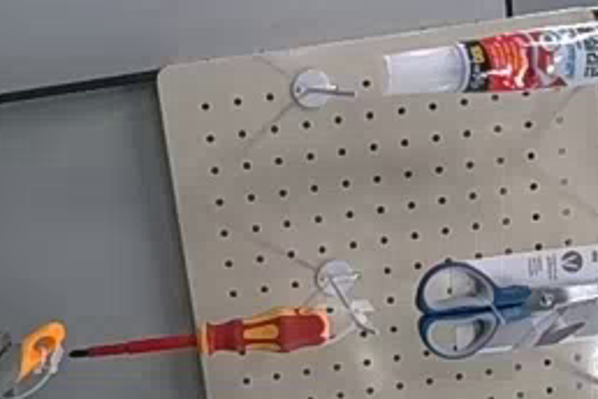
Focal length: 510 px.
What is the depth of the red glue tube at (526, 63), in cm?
35.2
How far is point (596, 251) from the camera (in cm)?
38.8
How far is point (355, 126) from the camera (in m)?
0.452
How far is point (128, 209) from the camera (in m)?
0.484
